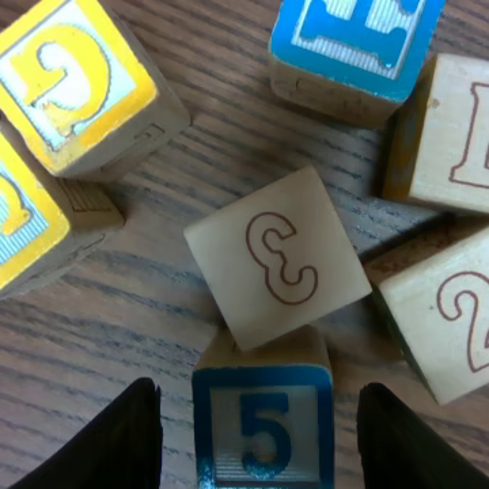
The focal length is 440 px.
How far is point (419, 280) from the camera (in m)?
0.089
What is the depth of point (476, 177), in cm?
8.8
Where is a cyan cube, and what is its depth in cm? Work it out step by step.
Position in the image: (348, 48)
Opposite edges: (270, 63), (423, 63)
Apparent size = 423 - 270 = 153 px
Physical size ≈ 3.0 cm
Distance = focal length × physical size / apparent size = 440 × 3.0 / 153 = 8.6 cm
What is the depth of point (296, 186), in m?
0.089
